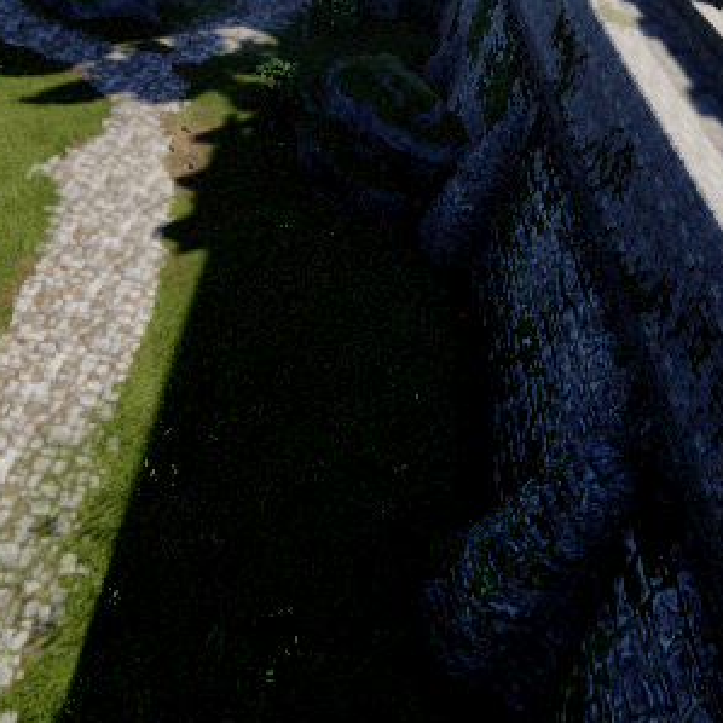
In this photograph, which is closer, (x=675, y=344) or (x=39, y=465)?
(x=675, y=344)

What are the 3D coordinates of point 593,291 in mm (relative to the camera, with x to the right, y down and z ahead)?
(4752, -1444, 15262)

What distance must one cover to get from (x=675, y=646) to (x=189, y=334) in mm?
13972

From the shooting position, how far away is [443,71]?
1415 inches

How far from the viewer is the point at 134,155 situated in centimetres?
2585

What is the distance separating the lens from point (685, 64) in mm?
19005

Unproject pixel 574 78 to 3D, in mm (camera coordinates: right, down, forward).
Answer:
(5160, -6861, 17453)

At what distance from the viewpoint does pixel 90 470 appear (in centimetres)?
1761

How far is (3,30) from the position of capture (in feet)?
95.0

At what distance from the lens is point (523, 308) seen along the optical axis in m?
20.0

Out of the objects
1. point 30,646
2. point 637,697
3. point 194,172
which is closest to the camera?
point 637,697

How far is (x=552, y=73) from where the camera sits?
755 inches

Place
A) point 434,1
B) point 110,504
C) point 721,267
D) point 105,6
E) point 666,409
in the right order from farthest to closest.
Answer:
1. point 434,1
2. point 105,6
3. point 110,504
4. point 666,409
5. point 721,267

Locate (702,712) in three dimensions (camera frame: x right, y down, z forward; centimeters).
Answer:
(450, 449, 1048)

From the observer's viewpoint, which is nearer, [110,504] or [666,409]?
[666,409]

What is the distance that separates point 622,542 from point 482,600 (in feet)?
10.5

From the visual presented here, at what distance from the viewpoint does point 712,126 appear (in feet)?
52.7

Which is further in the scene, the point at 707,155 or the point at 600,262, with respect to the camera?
the point at 600,262

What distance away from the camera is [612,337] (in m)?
14.5

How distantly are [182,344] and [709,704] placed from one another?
14.5 metres

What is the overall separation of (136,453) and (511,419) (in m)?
8.65

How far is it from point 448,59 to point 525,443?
78.7 feet

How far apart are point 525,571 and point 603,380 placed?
12.2ft
